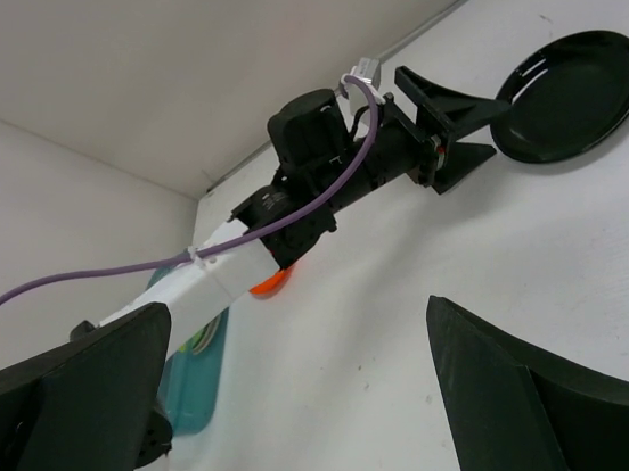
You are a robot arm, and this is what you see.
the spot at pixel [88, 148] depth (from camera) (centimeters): 100.9
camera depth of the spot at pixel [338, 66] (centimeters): 79.9
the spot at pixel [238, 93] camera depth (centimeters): 86.0
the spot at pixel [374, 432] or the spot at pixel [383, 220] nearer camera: spot at pixel [374, 432]
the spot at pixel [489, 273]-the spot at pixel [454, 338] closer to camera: spot at pixel [454, 338]
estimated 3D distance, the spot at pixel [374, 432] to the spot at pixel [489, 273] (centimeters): 22.1
